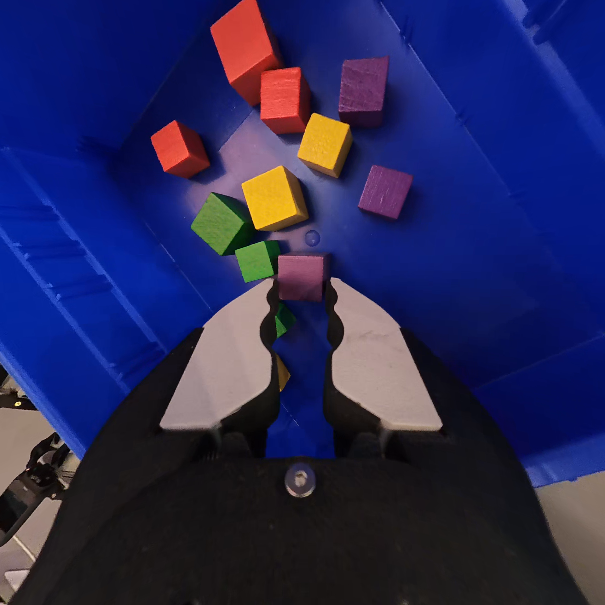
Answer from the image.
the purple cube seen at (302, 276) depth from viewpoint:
13.6 cm
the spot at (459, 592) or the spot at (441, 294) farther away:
the spot at (441, 294)
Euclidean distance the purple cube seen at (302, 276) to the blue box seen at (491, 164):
10.7 cm
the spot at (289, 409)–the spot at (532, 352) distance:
15.5 cm
